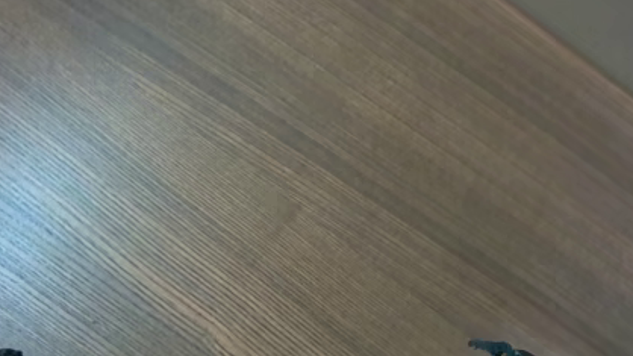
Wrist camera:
How far is the point at (209, 223) from me, looking through this camera?
281 millimeters.
Depth reading at the point at (317, 221)?
304 millimeters.
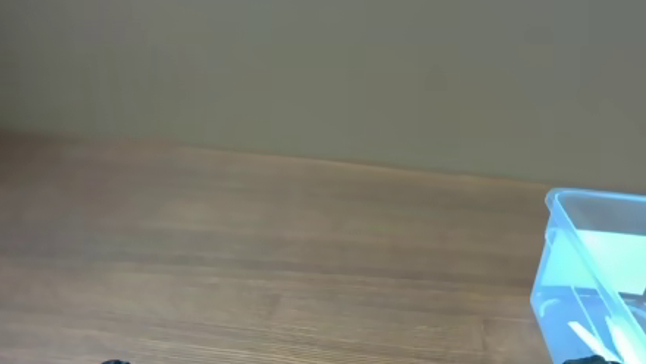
How far is the point at (491, 326) from me, looking through this camera?
356 millimeters.
Depth reading at the point at (640, 358)?
214 millimeters.
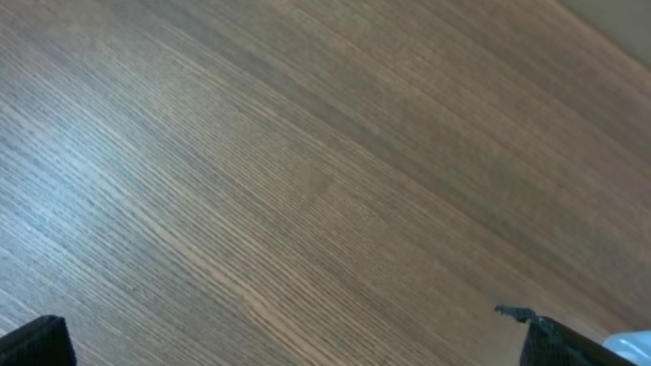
How far is the point at (47, 254) from me, looking through this camera?
241 millimeters.
Depth reading at the point at (168, 258)?
259 millimeters.
